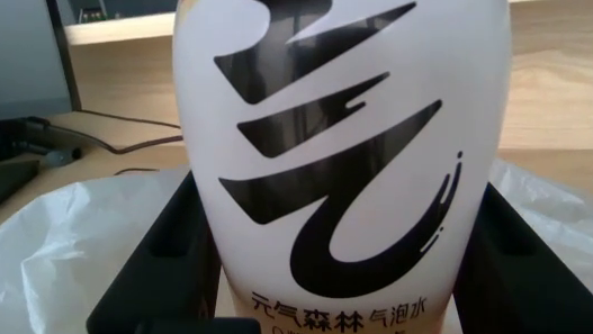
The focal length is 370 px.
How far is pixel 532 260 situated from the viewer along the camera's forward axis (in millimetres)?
76

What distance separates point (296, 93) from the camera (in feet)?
0.19

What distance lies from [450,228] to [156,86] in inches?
19.11

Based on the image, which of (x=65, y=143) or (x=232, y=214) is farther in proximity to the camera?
(x=65, y=143)

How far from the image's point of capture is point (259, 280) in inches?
3.14

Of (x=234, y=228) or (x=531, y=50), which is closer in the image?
(x=234, y=228)

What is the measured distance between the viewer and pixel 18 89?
0.37 meters

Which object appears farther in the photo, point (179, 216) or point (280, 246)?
point (179, 216)

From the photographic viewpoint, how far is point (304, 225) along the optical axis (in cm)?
6.9

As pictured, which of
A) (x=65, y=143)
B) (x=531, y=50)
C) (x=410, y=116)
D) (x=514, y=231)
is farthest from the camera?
(x=65, y=143)

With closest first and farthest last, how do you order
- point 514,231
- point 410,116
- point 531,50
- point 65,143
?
point 410,116
point 514,231
point 531,50
point 65,143

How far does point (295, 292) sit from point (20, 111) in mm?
414

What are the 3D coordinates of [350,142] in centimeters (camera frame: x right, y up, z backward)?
(0.9, 0.4, -6.1)

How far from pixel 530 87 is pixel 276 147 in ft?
1.32

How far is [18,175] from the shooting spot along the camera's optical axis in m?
0.47

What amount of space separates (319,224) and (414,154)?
2.1 cm

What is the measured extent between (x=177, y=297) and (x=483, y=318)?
65 millimetres

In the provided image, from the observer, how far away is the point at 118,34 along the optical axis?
1.248 feet

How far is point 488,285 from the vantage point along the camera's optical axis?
7.7 cm

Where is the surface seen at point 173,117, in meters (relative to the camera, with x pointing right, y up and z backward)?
(-0.169, 0.069, -0.509)

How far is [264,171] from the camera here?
6.6 centimetres

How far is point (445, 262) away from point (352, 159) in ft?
0.11

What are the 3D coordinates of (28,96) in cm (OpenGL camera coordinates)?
(-26.7, 7.1, -36.8)
